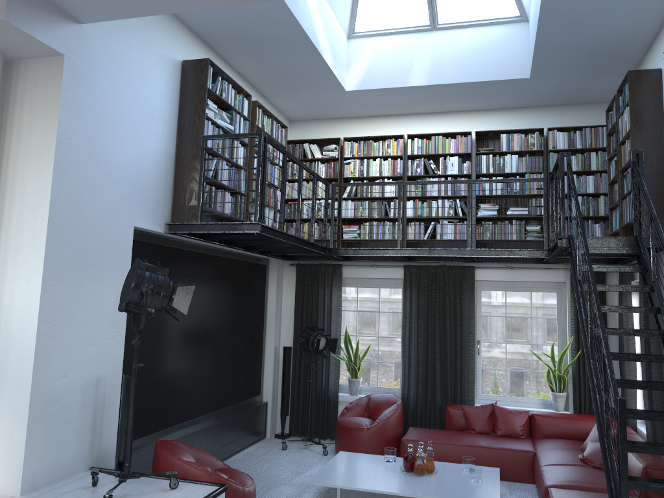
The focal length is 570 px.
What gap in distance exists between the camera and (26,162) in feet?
13.4

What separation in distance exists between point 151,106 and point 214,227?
4.01ft

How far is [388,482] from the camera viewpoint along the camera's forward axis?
5.20 m

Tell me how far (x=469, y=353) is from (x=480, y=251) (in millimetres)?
1492

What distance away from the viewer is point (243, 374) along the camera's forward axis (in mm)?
7276

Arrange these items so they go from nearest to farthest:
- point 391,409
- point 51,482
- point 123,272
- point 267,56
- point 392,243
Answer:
point 51,482
point 123,272
point 267,56
point 391,409
point 392,243

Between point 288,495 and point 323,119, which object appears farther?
point 323,119

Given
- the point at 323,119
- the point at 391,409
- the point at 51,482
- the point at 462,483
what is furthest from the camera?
the point at 323,119

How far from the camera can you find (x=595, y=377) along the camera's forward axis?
403cm

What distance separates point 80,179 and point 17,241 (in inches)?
24.1

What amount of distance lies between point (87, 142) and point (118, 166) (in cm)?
39

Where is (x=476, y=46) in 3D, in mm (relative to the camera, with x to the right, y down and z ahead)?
(1747, -2175, 6958)

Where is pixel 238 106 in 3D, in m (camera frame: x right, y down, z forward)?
(-1.02, -1.32, 6.31)

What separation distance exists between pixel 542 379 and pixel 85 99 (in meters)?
6.18

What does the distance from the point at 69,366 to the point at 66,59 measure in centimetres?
221

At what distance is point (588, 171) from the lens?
715 cm

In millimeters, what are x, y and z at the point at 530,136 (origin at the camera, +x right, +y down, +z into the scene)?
(2556, -1150, 7388)

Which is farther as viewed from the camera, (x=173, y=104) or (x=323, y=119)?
(x=323, y=119)

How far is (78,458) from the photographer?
4235 mm

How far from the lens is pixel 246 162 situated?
6.44 meters

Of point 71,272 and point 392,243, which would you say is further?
point 392,243

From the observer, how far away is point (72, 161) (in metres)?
4.19

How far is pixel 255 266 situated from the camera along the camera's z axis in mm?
7643
